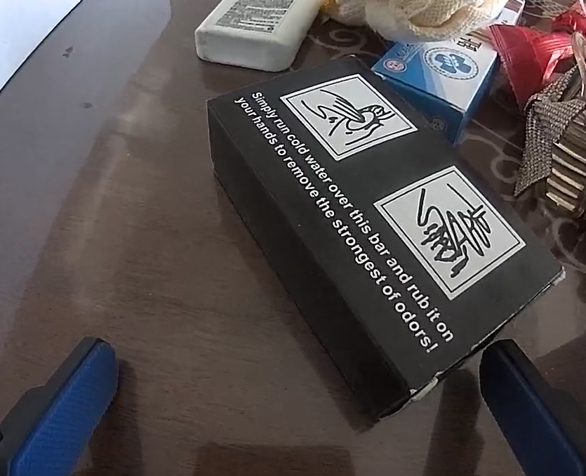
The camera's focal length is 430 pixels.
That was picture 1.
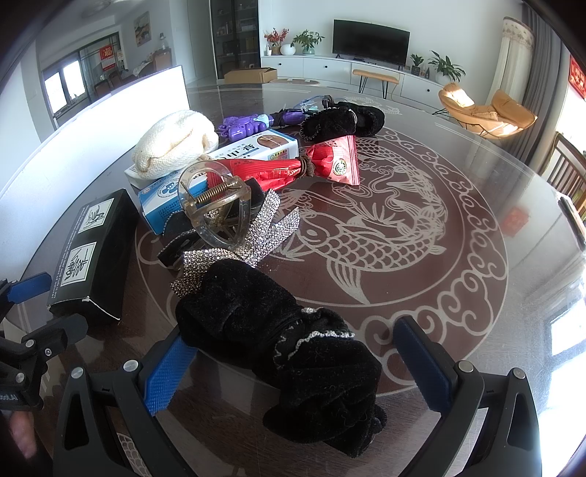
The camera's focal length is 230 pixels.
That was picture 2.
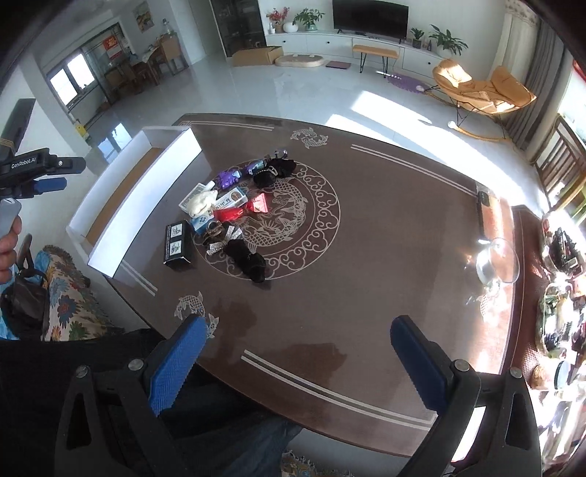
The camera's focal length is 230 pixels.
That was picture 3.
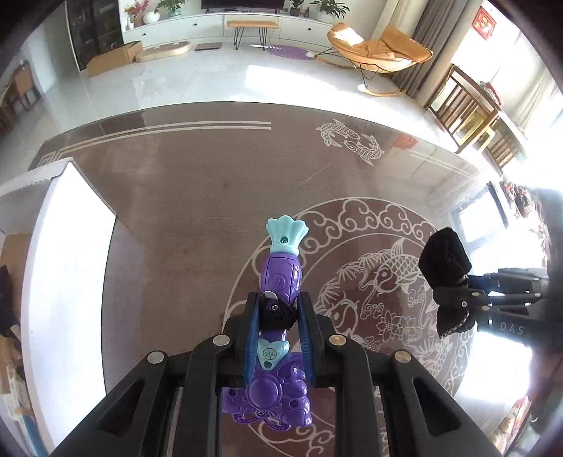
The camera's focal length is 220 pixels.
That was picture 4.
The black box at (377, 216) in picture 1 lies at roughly 0.104 m from the camera.
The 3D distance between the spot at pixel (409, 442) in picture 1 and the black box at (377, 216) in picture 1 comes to 0.063 m.
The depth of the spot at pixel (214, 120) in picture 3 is 0.721 m.
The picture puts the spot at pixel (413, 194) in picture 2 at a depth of 0.181 m.
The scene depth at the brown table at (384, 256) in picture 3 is 0.431 m.
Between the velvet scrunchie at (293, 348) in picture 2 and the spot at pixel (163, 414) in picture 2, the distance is 0.087 m.
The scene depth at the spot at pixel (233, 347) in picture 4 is 0.072 m.
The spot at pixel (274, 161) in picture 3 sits 0.526 m from the camera.
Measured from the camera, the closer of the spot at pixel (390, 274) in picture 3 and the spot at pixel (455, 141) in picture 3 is the spot at pixel (390, 274) in picture 3.
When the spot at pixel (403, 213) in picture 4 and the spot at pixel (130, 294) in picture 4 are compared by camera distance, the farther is the spot at pixel (403, 213) in picture 4.
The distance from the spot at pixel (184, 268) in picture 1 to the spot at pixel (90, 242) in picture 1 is 0.036 m.
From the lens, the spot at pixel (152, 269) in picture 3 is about 0.476 m away.
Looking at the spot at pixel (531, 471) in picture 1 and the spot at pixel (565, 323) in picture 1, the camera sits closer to the spot at pixel (531, 471) in picture 1.
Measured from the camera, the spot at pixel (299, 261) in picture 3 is 0.446 m away.
